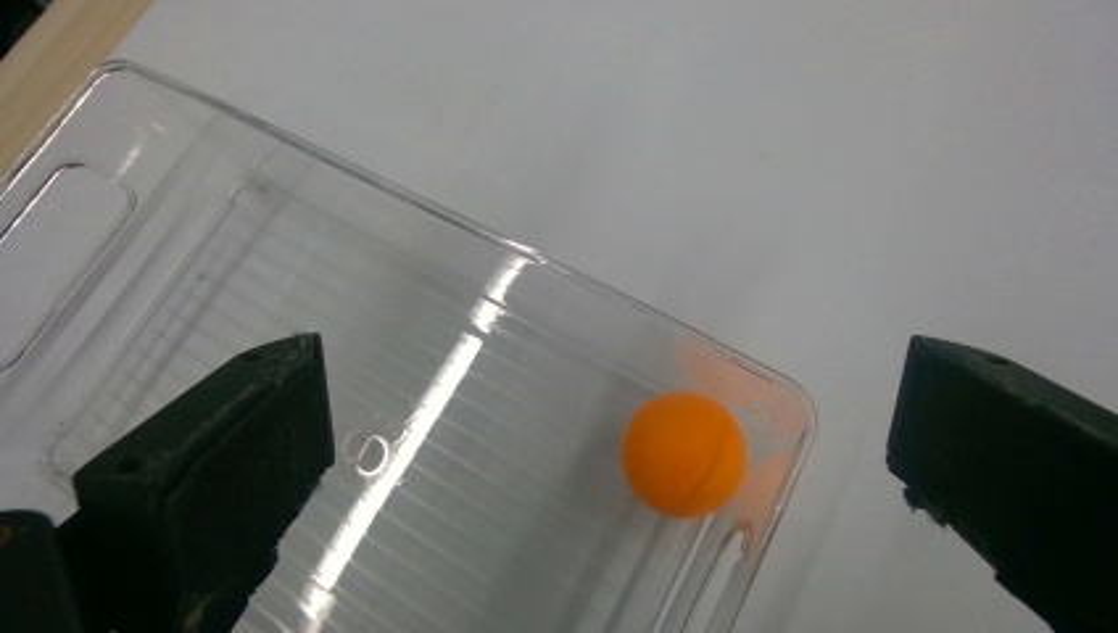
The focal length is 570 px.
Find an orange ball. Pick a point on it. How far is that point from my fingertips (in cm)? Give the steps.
Where the fingertips would meet: pixel (607, 354), depth ≈ 11.4 cm
Orange ball: pixel (681, 441), depth ≈ 17.7 cm
Forward = object depth - fingertip depth = 17.7 - 11.4 = 6.3 cm
Right of the fingertips ≈ 2.8 cm
Down from the fingertips ≈ 3.1 cm
Distance = sqrt(forward^2 + right^2 + down^2) = sqrt(6.3^2 + 2.8^2 + 3.1^2) = 7.6 cm
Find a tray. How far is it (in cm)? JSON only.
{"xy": [204, 241], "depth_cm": 27.3}
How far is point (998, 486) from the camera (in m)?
0.071
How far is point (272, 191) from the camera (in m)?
0.275
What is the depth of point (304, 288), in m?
0.257
